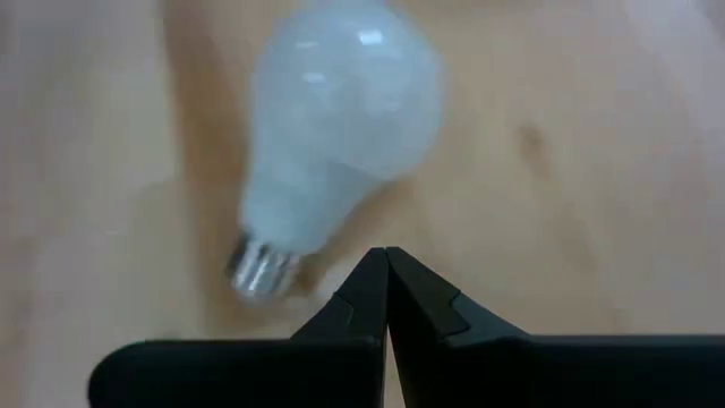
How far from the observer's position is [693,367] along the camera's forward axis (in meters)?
0.04

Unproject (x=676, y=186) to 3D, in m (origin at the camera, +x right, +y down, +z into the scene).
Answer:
(0.106, -0.004, 0.122)

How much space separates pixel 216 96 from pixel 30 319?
132 mm

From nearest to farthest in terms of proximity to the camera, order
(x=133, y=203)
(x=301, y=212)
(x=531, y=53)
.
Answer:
1. (x=301, y=212)
2. (x=531, y=53)
3. (x=133, y=203)

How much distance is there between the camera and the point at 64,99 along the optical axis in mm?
192

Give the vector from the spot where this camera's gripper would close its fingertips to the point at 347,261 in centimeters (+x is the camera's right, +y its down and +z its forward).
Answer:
(-1.5, 0.4, 2.6)

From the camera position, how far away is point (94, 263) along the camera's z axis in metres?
0.16

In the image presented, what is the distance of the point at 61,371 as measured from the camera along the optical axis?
0.15 metres

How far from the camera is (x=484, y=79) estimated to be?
146mm

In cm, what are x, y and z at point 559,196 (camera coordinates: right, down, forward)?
(7.0, -0.1, 12.9)

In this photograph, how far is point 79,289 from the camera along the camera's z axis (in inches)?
6.41

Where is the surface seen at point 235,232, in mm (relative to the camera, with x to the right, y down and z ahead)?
(-51, 13, 149)

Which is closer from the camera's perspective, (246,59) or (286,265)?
(286,265)

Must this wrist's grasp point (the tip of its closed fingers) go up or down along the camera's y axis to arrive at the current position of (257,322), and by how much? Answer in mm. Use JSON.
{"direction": "down", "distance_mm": 28}

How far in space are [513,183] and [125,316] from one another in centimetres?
16.6

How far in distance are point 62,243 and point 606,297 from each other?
0.23 meters

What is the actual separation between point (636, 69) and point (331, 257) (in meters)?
0.13

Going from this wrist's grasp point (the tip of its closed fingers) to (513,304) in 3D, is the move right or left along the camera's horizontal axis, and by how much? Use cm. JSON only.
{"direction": "right", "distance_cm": 4.1}

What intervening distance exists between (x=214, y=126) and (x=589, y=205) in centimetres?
15.4

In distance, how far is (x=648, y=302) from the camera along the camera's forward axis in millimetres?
116

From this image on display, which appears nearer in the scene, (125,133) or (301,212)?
(301,212)

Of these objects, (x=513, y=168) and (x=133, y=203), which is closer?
(x=513, y=168)

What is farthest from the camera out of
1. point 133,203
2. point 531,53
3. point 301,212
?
point 133,203

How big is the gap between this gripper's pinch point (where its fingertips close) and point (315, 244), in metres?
0.03

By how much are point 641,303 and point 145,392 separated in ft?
0.45

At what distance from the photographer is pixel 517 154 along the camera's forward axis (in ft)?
0.45

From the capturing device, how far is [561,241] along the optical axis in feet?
0.41
